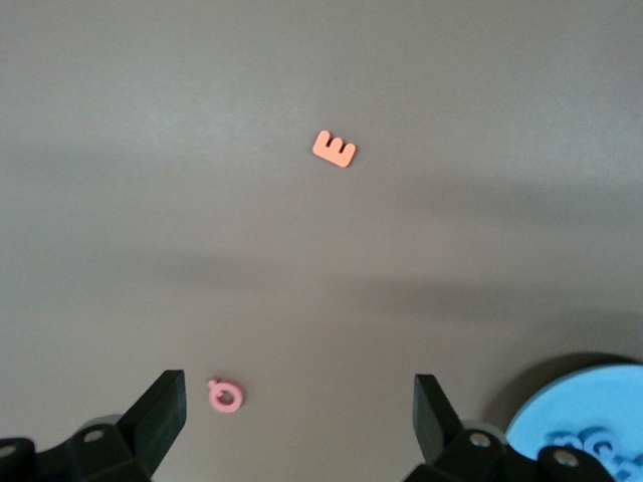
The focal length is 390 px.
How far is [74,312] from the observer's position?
15.06 inches

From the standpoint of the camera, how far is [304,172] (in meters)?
0.33

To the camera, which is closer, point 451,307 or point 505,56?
point 505,56

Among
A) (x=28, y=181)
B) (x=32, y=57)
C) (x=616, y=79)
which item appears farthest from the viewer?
(x=28, y=181)

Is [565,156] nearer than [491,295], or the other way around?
[565,156]

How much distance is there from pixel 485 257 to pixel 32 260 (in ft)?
1.39

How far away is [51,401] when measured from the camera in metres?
0.41

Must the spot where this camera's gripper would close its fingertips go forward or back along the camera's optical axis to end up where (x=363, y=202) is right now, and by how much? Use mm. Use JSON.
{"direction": "forward", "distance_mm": 169}

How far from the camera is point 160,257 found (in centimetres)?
36.1

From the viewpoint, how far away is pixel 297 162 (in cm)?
33.0

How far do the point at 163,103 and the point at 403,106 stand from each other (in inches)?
7.94

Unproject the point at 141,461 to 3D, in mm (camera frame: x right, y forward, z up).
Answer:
(-56, 118, -66)

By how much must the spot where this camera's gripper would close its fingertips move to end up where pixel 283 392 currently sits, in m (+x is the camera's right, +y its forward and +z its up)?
(-0.030, 0.217, -0.082)

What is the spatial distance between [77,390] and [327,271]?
0.965ft

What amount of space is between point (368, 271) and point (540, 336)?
0.16 meters

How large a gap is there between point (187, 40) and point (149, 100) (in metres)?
0.06

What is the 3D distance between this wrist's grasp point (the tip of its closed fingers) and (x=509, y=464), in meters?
0.09

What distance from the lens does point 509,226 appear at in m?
0.33

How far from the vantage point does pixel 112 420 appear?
0.381 ft

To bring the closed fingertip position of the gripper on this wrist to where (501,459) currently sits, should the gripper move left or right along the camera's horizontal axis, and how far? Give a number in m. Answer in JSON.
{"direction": "right", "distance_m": 0.056}

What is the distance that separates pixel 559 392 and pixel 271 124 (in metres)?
0.34

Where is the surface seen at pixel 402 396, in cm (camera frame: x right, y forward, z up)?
(7.4, 37.0, -14.4)

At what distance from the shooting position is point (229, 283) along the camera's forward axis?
1.183 ft

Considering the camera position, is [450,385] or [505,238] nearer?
[505,238]

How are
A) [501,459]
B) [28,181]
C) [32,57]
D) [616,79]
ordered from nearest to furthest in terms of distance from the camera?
[501,459] → [616,79] → [32,57] → [28,181]

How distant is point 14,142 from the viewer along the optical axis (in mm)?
349

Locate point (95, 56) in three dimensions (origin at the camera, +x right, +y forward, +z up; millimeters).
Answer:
(-193, 326, 159)
